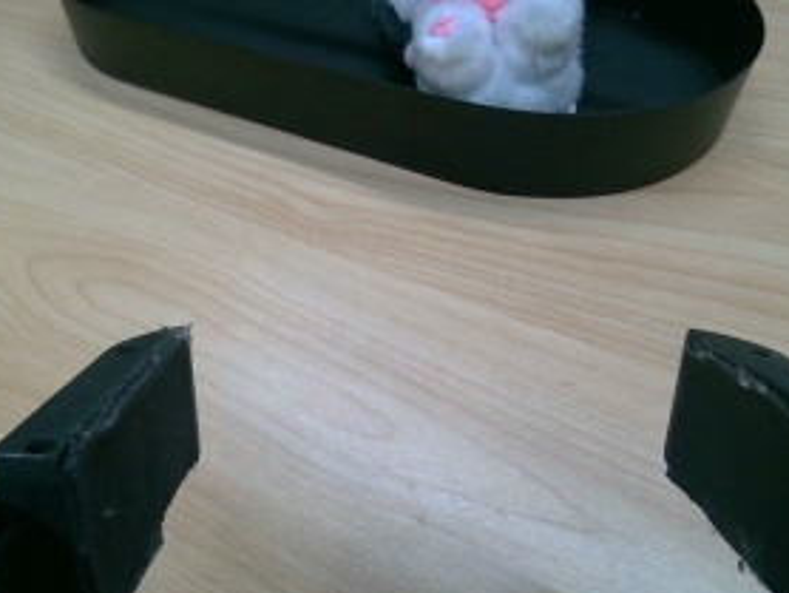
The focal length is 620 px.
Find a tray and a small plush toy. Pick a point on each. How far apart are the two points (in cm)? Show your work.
Tray: at (285, 63), depth ≈ 20.5 cm
Small plush toy: at (495, 49), depth ≈ 19.9 cm
Gap in the image plane ≈ 6.9 cm
Depth gap = 20.5 - 19.9 = 0.6 cm
Straight-line distance = √(gap in the image plane² + depth gap²) = √(6.9² + 0.6²) = 6.9 cm
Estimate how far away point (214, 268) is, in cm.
18.3
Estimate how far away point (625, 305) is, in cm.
17.0
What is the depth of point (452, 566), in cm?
12.5
